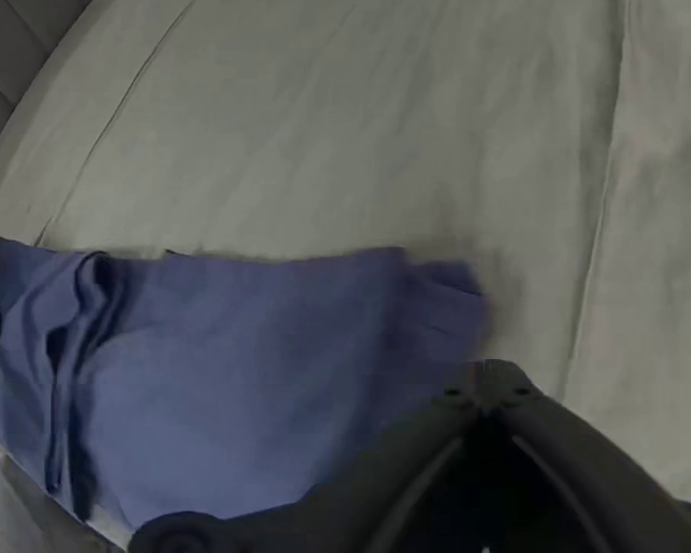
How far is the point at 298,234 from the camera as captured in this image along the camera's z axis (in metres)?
0.257

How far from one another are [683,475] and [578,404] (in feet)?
0.181

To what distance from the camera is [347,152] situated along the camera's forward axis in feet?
0.867

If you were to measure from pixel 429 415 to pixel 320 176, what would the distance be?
0.204m

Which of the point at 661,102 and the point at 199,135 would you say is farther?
the point at 199,135

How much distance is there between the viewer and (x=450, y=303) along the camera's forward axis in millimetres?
195

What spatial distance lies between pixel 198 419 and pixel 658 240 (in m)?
0.246

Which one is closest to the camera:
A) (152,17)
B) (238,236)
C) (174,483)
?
(174,483)

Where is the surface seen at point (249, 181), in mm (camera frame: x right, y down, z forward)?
(-66, -61, 293)

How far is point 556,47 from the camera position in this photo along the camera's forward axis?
22.4cm

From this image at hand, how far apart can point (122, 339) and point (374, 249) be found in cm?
18.5

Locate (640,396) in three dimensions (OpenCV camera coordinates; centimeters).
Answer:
(11.5, 5.5, 15.0)

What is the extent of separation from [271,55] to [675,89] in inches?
12.21

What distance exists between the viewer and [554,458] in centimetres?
6.5

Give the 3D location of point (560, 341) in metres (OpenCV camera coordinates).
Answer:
(0.089, 0.031, 0.174)

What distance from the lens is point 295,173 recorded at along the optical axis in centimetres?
27.6

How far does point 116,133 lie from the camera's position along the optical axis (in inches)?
16.39

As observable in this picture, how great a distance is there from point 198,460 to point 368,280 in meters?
0.131

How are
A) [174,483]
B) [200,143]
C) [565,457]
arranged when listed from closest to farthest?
[565,457]
[174,483]
[200,143]

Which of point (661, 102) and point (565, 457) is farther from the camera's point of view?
point (661, 102)

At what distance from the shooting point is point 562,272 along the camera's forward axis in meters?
0.182

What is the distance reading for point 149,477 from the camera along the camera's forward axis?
0.231m

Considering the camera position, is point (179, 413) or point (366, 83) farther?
point (366, 83)
